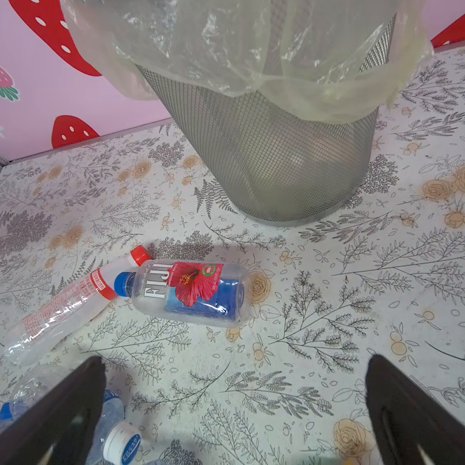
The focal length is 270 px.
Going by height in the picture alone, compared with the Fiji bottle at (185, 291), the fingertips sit lower.
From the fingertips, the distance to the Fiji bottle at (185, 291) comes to 0.204 m.
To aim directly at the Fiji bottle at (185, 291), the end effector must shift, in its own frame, down.
